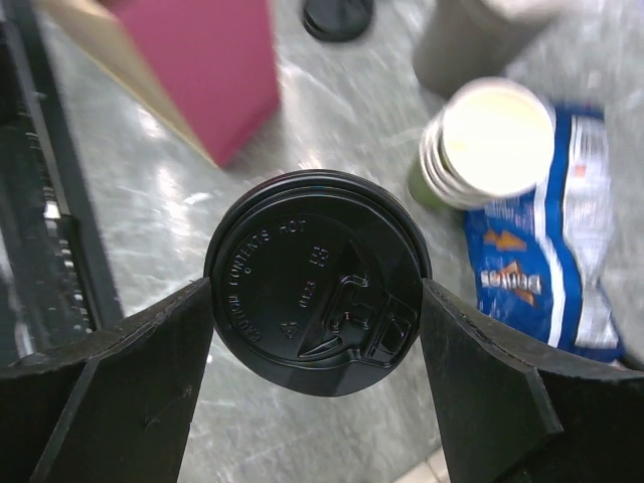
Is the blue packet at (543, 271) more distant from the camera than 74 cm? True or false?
False.

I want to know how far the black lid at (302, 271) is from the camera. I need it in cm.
14.3

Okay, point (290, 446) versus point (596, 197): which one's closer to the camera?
point (290, 446)

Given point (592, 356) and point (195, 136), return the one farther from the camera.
point (592, 356)

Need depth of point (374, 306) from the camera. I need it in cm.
14.5

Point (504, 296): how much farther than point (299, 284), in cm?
24.3

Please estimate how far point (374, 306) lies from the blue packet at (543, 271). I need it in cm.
32.4

